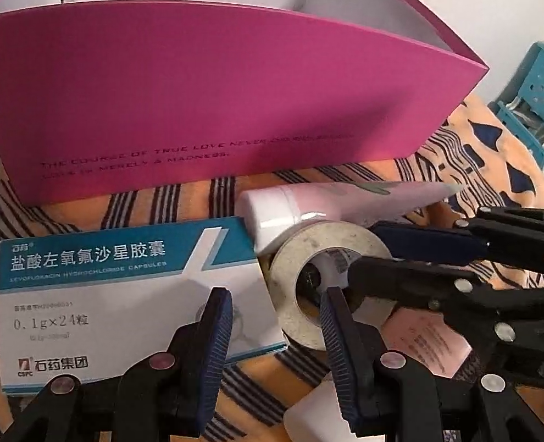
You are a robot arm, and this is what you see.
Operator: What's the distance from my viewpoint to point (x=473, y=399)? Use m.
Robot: Roughly 0.062 meters.
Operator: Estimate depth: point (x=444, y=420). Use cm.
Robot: About 6.1 centimeters.
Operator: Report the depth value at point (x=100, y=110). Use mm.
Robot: Estimated at 114 millimeters.
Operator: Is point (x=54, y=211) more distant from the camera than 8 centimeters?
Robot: Yes
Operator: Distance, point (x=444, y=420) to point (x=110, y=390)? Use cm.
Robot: Straight line: 8.1 centimeters.
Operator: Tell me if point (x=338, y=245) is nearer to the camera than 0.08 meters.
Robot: No
